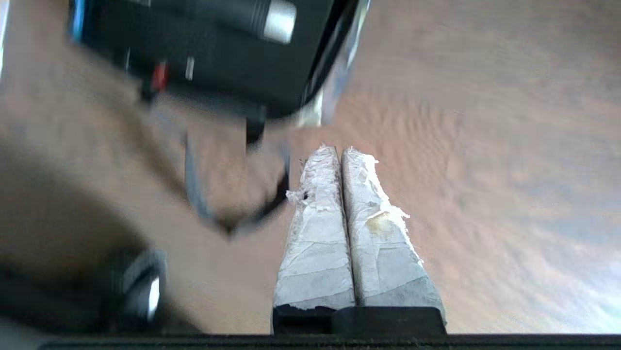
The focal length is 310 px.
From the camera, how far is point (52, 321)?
~11.8 in
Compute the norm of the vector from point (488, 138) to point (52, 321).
~22.6 in
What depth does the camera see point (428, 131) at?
~18.7 in
